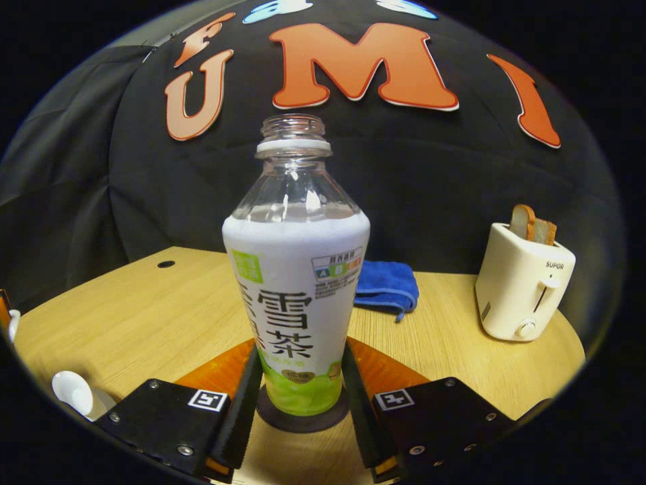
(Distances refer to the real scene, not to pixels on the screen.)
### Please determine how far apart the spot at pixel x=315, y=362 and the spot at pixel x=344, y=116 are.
0.45 metres

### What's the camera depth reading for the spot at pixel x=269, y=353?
0.09 metres

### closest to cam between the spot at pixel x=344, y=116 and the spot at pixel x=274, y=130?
The spot at pixel x=274, y=130

